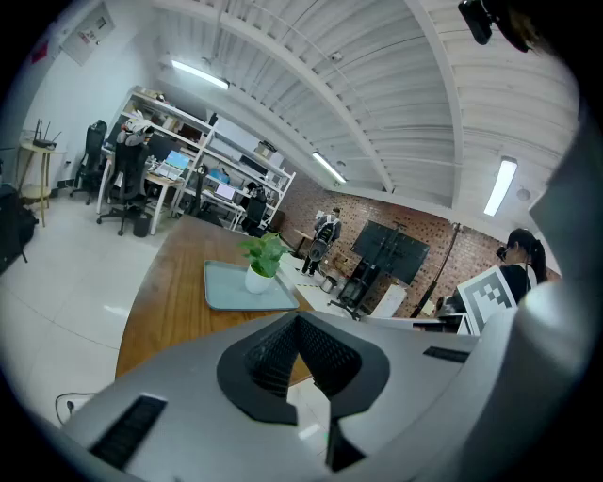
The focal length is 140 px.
pot visible?

Yes.

how far is the surface at <292, 266> from the surface at <202, 200> in real life
Give it in meters. Answer in a sentence.

The Euclidean distance from the surface at <202, 200> to the surface at <292, 266> measures 2.32 m.

Let me know whether the surface at <187, 302> is farther from the camera than 0.49 m.

No.

